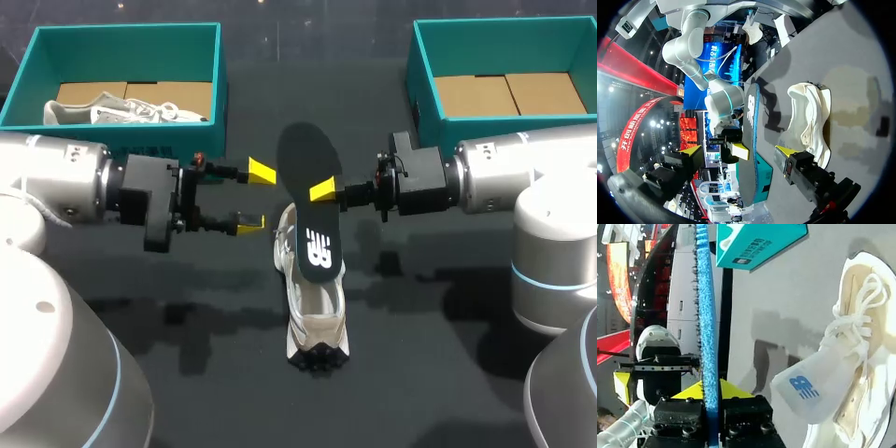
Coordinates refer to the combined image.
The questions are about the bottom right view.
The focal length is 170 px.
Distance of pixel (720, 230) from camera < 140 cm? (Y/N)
Y

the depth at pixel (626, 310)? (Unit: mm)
4737 mm

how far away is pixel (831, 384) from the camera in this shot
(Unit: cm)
13.0 cm

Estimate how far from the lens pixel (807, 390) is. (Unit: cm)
12.8 cm

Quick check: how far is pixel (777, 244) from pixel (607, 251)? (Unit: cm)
685.0 cm

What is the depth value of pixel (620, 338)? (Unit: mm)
5133 mm

